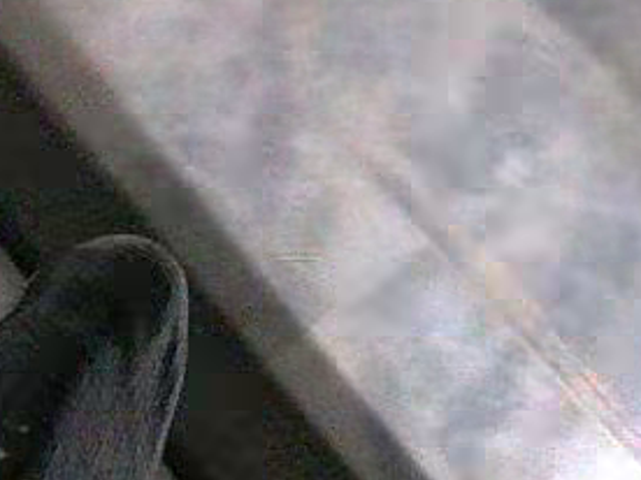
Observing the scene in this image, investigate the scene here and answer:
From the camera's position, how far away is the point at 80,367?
0.07 metres

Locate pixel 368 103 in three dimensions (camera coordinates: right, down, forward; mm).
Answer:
(36, -100, 687)

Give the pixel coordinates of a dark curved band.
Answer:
(135, 342)

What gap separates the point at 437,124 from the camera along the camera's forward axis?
0.67m

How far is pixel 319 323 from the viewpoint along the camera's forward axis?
69.5 centimetres

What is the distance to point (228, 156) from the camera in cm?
71.5

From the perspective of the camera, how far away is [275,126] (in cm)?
70.8

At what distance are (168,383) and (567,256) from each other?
582mm

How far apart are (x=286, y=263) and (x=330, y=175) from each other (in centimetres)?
7.3

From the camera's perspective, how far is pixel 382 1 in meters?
0.68

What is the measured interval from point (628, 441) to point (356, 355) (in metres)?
0.20

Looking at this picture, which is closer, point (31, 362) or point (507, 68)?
point (31, 362)

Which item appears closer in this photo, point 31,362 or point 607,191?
point 31,362

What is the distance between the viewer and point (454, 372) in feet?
2.20

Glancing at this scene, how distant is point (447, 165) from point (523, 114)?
65mm

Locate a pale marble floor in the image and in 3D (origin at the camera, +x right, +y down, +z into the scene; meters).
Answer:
(435, 202), at (0.084, -0.027, 0.675)

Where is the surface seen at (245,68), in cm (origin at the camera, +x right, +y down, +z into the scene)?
(-5.5, -12.9, 71.3)

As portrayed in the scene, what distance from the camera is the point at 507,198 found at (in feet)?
2.17
